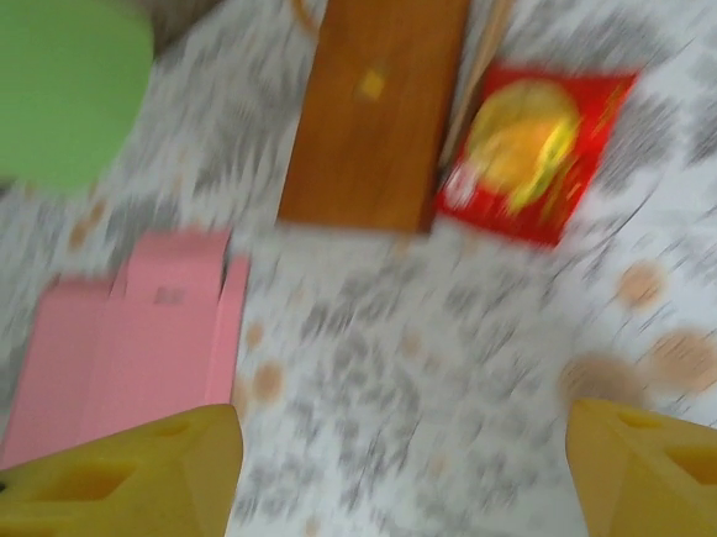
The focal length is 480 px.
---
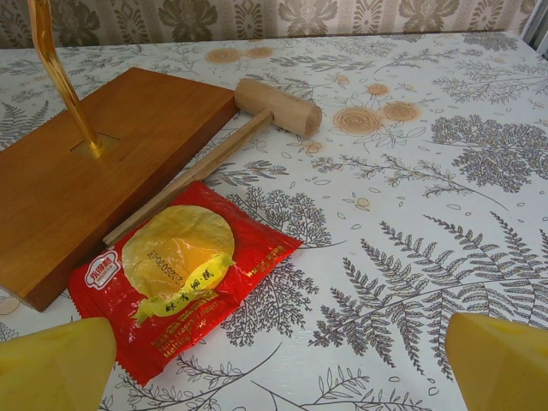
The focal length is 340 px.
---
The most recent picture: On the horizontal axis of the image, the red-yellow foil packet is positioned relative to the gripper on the left.
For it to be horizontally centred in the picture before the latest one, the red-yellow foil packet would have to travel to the left.
